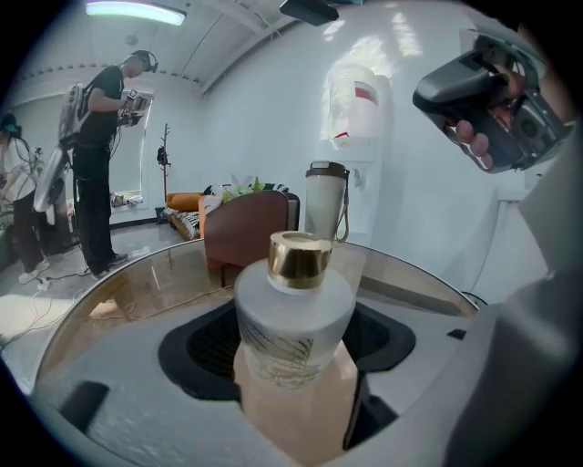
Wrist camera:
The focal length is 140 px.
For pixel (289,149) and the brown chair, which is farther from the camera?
That's pixel (289,149).

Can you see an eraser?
nope

